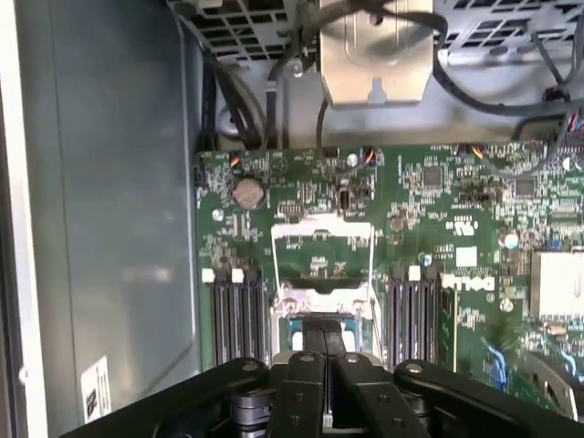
Compared with pixel (x=352, y=356), is pixel (x=210, y=172) closer to the camera?
No.
distance camera pixel (x=8, y=132)
(in meters)
~0.105m.
Find the depth of pixel (x=518, y=135). (in meters)
~0.243m.
How much distance separates the camera from pixel (x=194, y=88)? (in meters)
~0.260m.
Compute the depth of pixel (x=492, y=282) in camera coordinates. (in meters)
~0.239m.
how far away is pixel (x=508, y=336) from the camera in this shot
(in meters)
~0.241m.
